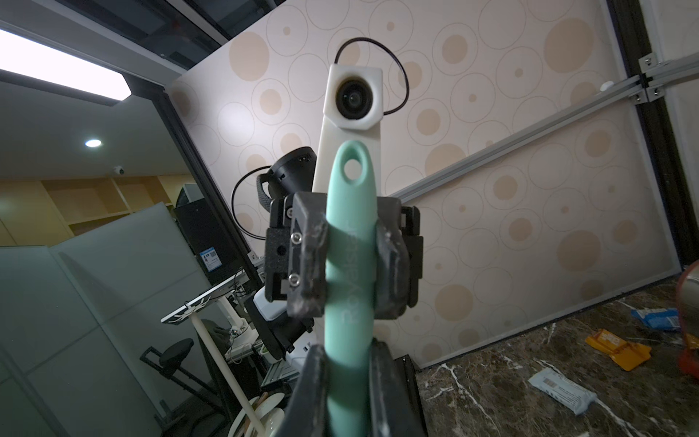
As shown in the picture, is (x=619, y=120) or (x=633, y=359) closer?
(x=633, y=359)

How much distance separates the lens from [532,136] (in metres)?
0.563

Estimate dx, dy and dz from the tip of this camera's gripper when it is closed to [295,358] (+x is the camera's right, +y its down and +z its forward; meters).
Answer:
(-0.096, 0.188, 0.346)

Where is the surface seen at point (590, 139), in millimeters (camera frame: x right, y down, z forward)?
(576, -171, 579)

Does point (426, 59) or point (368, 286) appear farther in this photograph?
point (426, 59)

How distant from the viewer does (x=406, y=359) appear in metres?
0.709

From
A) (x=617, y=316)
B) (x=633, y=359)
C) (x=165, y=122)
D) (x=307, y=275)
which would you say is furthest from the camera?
(x=165, y=122)

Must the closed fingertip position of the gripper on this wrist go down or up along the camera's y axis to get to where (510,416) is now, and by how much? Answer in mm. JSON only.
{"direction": "down", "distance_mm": 304}

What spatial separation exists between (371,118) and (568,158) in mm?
685

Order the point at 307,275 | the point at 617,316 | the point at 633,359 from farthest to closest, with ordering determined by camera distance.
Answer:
the point at 617,316 > the point at 633,359 > the point at 307,275

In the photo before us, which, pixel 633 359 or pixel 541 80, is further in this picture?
pixel 541 80

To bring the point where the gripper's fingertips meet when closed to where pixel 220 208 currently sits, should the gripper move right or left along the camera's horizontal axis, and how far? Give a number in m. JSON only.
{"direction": "left", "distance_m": 0.354}

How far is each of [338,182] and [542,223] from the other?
0.728 meters

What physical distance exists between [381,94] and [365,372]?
0.139m

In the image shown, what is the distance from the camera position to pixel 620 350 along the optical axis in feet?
1.528

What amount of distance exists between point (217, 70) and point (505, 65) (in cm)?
70.6

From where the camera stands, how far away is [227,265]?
0.818 meters

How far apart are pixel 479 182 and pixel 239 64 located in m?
0.668

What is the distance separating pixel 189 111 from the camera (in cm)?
65.1

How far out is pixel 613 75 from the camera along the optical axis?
1.819 feet

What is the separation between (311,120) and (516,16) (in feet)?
1.694

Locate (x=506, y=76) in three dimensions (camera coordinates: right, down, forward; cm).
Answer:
(37.1, -30.7, 57.1)

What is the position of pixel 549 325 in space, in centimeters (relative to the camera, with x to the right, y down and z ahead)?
(49.1, 24.8, 59.6)

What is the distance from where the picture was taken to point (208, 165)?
2.211ft

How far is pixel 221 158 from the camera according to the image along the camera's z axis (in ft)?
2.189

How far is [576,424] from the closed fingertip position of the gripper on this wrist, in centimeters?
56.9

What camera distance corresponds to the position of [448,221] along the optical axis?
0.642m
